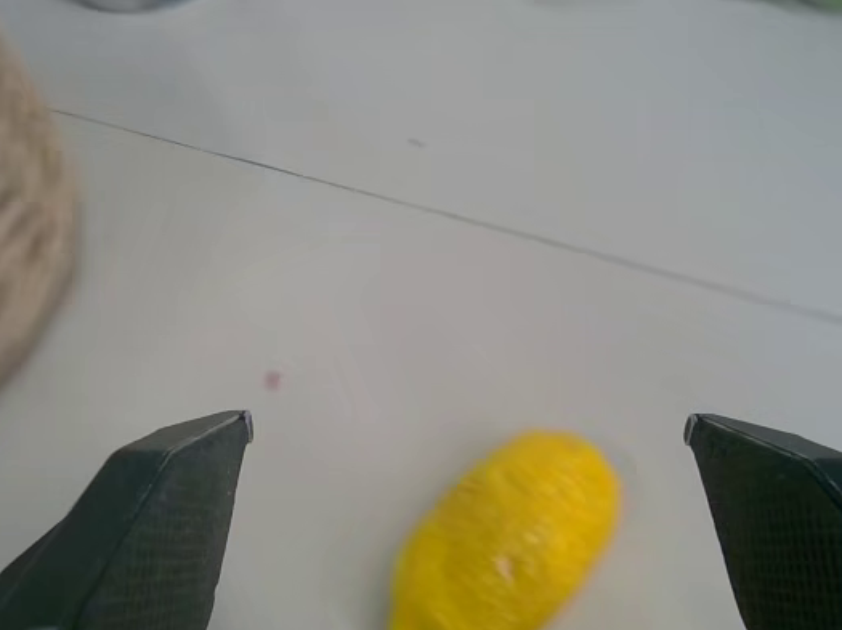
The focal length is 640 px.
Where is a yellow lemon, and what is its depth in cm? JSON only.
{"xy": [507, 545], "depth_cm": 15.9}
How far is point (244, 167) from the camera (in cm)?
30.0
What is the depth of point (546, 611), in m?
0.159
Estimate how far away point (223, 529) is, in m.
0.092
